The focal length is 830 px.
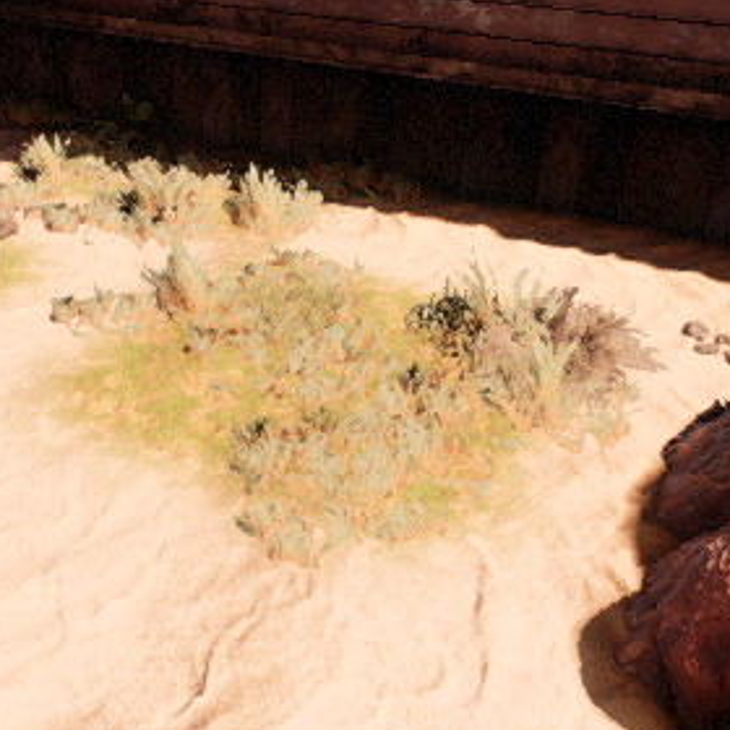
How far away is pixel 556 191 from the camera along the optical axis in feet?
19.6

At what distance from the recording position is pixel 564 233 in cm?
563

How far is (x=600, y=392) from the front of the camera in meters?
3.63

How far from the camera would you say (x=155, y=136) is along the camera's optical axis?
712 cm

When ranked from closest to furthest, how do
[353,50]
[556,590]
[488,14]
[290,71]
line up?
[556,590]
[488,14]
[353,50]
[290,71]

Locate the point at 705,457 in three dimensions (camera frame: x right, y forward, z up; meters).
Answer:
(1.26, 3.19, -0.34)

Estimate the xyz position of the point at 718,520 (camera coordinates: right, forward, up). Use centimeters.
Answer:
(121, 295, -53)

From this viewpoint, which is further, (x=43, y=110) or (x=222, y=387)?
(x=43, y=110)

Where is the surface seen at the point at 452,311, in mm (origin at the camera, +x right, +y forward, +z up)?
(455, 4462, 291)

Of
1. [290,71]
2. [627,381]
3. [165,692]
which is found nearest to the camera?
[165,692]

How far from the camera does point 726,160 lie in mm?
5453

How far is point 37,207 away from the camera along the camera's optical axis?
5.32m

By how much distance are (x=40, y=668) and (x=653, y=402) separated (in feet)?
9.14

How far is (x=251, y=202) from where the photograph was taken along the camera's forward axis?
17.3ft

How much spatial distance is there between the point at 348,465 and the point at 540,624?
935mm

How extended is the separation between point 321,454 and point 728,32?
3.80 metres

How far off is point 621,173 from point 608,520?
11.0 ft

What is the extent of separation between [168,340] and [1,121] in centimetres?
442

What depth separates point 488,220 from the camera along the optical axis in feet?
18.9

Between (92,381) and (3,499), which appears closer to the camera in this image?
(3,499)

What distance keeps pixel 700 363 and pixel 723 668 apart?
2254 mm

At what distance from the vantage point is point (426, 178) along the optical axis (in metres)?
6.34

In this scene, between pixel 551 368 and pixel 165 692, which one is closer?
pixel 165 692
